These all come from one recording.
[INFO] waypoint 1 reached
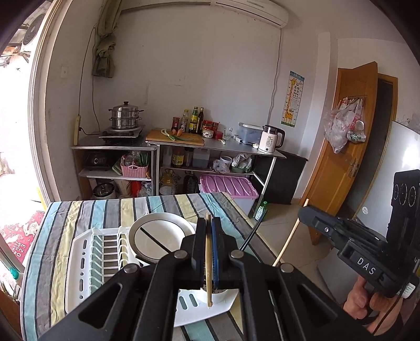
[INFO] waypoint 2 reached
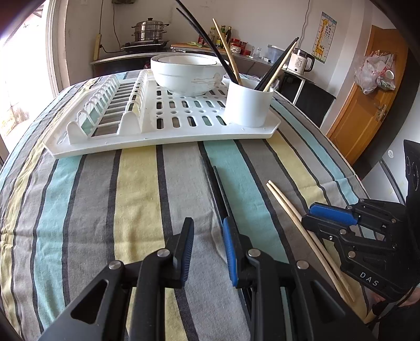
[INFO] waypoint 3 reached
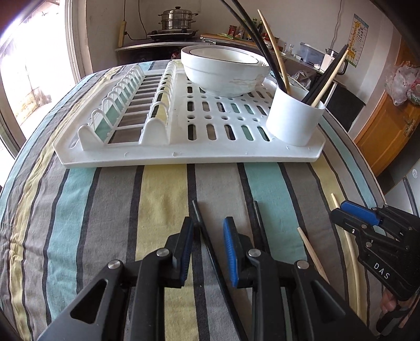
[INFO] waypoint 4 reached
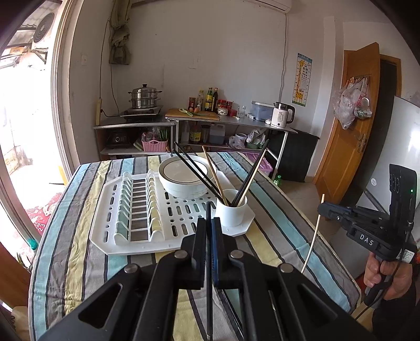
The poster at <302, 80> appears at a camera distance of one hundred forty-four centimetres.
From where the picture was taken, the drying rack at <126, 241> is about twenty-eight centimetres away.
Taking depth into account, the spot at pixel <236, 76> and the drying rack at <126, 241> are one hundred seventy-three centimetres apart.
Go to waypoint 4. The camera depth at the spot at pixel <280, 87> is one hundred fifty centimetres.
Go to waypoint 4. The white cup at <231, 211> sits thirty-three centimetres from the camera.
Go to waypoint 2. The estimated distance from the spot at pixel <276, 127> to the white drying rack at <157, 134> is eighteen centimetres.
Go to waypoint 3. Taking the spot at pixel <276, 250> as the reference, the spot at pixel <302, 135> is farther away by five centimetres.
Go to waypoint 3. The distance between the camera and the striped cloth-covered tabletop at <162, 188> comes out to fourteen centimetres.
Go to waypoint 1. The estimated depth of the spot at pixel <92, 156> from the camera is one hundred twelve centimetres.
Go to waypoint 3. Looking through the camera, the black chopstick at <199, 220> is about thirteen centimetres away.
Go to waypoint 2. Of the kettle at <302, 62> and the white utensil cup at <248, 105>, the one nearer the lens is the white utensil cup.
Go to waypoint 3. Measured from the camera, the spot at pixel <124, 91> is twenty-two centimetres away.
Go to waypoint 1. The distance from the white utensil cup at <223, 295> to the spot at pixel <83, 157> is one hundred forty-seven centimetres.
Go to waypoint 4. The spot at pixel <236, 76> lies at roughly one hundred forty-two centimetres from the camera.
